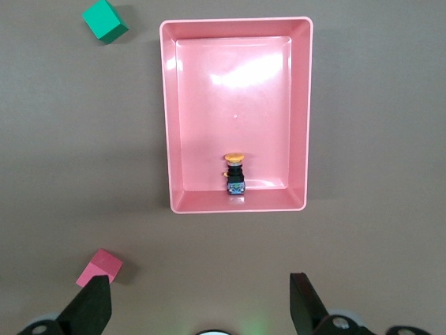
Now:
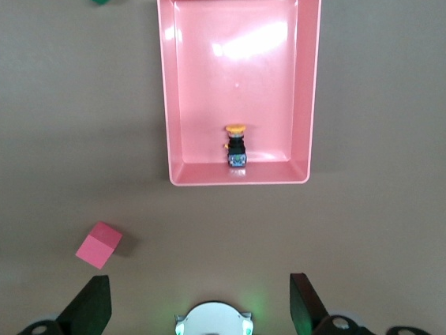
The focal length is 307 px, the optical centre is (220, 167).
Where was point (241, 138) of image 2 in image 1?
[239, 167]
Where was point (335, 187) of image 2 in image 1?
[333, 214]
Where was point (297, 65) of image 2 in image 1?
[292, 98]
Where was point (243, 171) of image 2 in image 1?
[242, 199]
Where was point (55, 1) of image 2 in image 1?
[66, 41]
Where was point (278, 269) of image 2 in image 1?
[278, 297]
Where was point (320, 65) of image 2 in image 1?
[313, 97]
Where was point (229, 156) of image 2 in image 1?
[228, 184]
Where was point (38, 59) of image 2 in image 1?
[47, 93]
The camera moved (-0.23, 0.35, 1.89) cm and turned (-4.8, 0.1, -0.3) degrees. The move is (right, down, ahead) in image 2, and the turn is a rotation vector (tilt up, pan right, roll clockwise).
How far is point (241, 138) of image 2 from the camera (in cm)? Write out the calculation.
Match in image 1: (239, 167)
Lens distortion: small
Without the rotation = (239, 167) rotated by (4.8, -0.1, 0.3) degrees = (239, 141)
Parallax in y = 141 - 138 = 3 px, too small to triangulate
Depth by eye ~ 58.0 cm
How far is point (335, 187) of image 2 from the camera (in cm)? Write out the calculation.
Match in image 1: (333, 214)
Lens distortion: small
Without the rotation = (333, 214) rotated by (4.8, -0.1, 0.3) degrees = (331, 189)
Parallax in x = 331 - 335 = -4 px, too small to triangulate
Depth by eye ~ 64.0 cm
